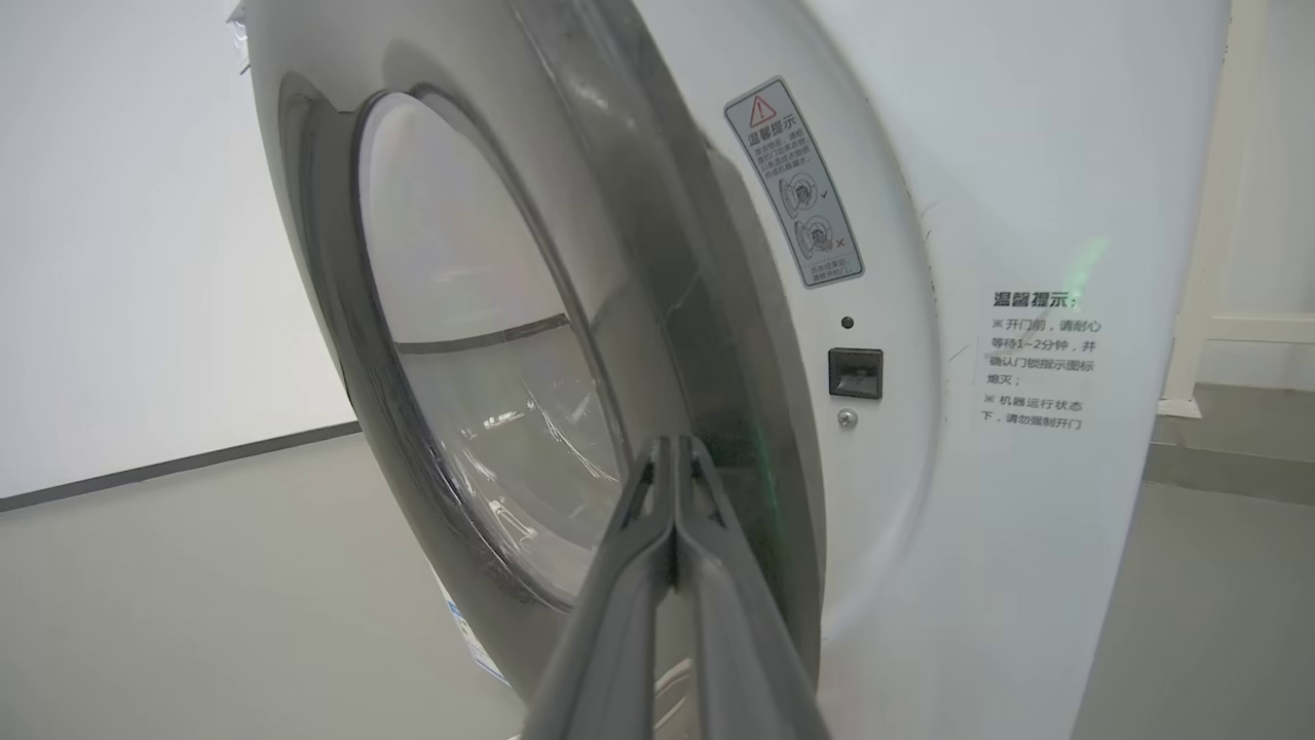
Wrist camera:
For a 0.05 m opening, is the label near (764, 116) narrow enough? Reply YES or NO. YES
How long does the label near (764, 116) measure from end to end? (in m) 0.082 m
